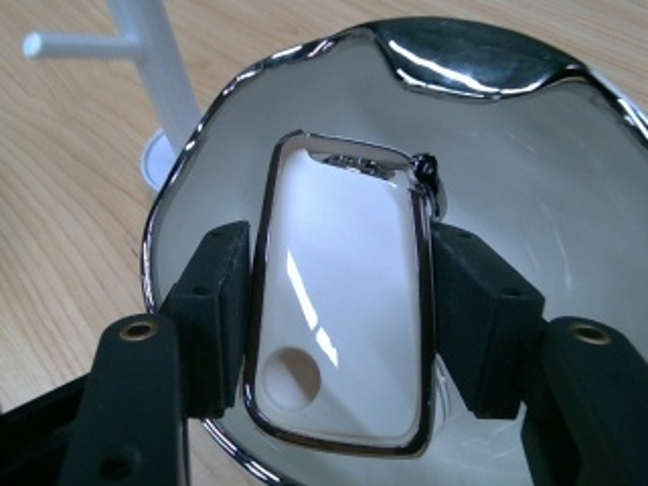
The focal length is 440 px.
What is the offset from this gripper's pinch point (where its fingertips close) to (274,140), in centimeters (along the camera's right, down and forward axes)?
(-1.9, -3.9, 2.8)

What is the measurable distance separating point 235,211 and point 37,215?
0.506 ft

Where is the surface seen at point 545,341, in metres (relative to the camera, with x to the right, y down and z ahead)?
(0.034, 0.015, 0.070)

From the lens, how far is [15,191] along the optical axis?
240 millimetres

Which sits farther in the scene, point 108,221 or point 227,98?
point 108,221

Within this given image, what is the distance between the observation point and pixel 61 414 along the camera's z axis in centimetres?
6.5

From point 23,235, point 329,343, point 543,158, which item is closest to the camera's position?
point 329,343

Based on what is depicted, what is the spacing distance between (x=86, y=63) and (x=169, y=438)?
1.064 feet

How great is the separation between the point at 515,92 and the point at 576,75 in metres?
0.01

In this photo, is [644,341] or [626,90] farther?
[626,90]

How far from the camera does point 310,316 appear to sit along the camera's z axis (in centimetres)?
8.5

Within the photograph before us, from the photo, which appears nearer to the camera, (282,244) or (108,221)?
(282,244)

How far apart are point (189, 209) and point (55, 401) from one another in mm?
72

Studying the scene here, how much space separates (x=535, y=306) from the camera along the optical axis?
2.81 inches

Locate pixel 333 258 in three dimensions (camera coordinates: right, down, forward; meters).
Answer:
(0.002, 0.003, 0.088)

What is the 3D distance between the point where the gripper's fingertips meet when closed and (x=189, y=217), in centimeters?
4.8

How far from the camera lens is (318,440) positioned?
0.263ft

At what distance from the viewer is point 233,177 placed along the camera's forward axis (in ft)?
0.46

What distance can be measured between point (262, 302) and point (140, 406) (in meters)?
0.04

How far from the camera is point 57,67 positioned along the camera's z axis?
0.30 metres

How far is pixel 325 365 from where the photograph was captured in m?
0.08

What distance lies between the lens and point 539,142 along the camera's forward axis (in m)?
0.12

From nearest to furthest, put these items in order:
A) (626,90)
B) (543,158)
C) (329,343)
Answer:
(329,343)
(543,158)
(626,90)

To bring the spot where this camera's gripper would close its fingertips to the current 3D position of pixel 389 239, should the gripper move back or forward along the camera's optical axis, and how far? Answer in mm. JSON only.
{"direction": "back", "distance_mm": 22}

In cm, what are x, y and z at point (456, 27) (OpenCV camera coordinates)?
(3.0, -4.9, 10.0)

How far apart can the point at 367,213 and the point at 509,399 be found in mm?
43

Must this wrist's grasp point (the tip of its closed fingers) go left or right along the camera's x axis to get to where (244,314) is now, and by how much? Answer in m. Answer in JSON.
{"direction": "left", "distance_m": 0.019}
